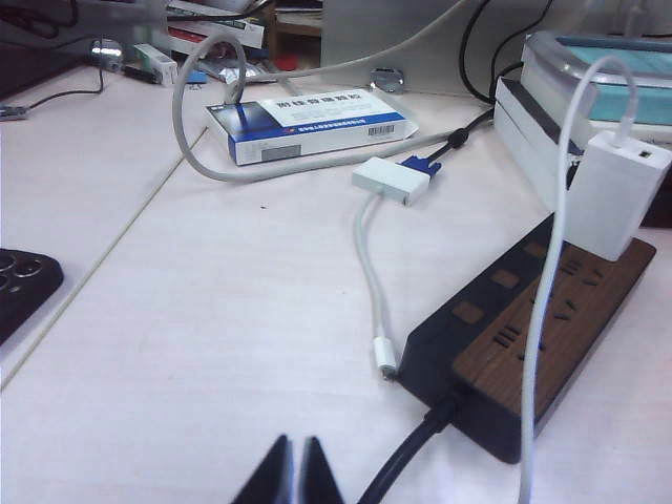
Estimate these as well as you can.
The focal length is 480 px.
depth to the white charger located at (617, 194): 29 cm.
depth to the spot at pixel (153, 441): 22 cm.
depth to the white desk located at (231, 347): 27 cm.
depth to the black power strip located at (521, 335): 25 cm.
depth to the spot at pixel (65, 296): 29 cm.
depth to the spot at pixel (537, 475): 22 cm.
